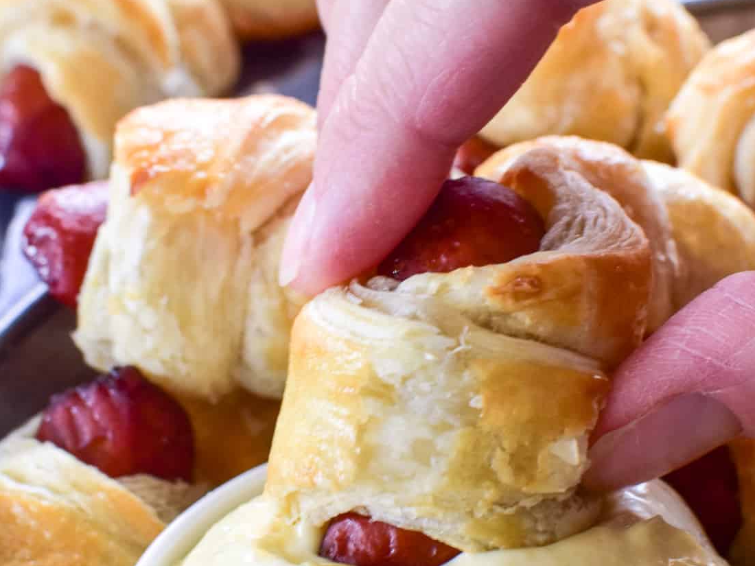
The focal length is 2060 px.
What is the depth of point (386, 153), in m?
0.226
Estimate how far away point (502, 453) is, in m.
0.221
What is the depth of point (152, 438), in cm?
27.3
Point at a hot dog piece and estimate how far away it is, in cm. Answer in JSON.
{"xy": [437, 248], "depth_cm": 22.9}
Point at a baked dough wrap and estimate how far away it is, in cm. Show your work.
Position in the image: (466, 381)
Edge pixels: (287, 521), (642, 232)
Size in pixels = √((642 − 287)² + (521 − 232)²) = 458 px
Physical size ≈ 4.9 cm
Depth = focal length × physical size / size in pixels = 2060 × 4.9 / 458 = 22.0 cm
